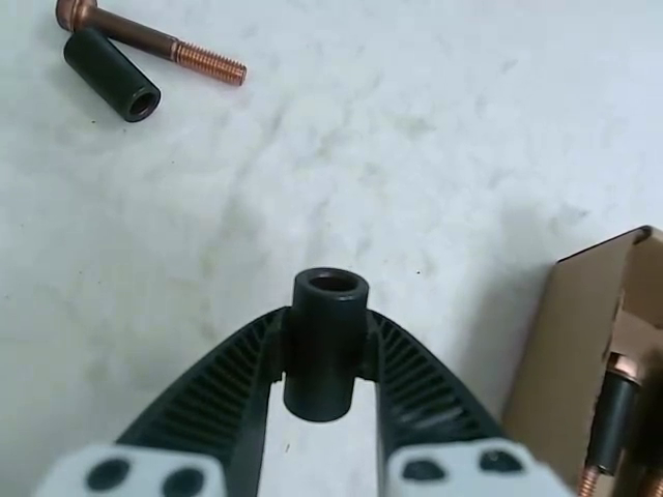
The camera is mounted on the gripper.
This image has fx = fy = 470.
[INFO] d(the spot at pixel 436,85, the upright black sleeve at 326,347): 16 cm.
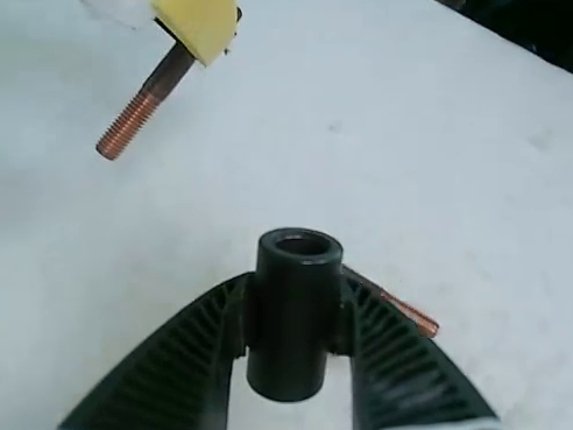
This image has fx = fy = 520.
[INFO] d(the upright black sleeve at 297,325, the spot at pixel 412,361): 3 cm.
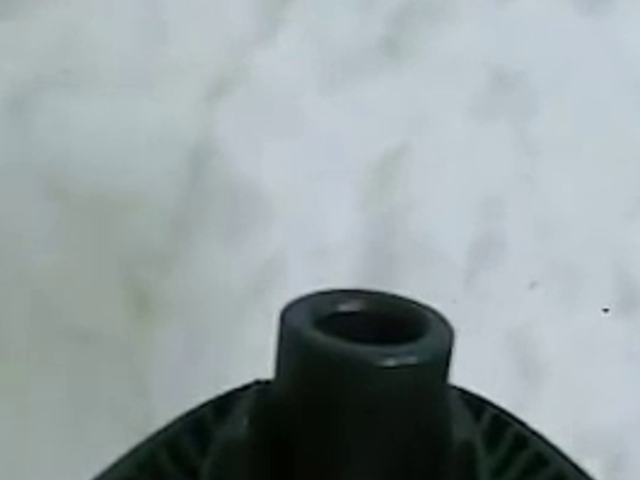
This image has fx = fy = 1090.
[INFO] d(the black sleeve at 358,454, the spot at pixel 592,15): 13 cm.
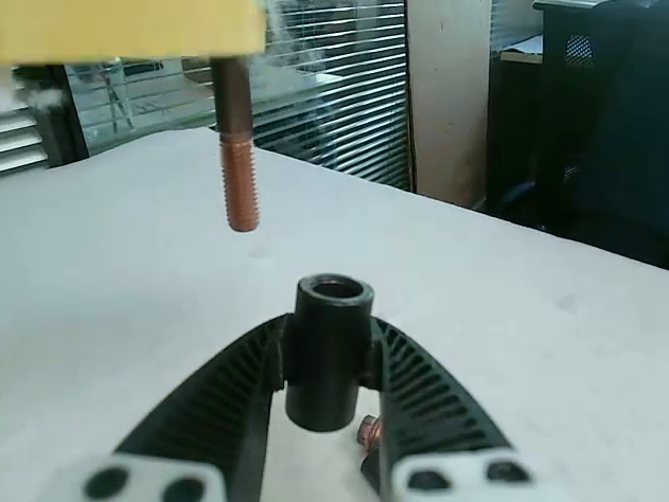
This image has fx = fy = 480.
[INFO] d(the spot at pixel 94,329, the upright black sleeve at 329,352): 30 cm.
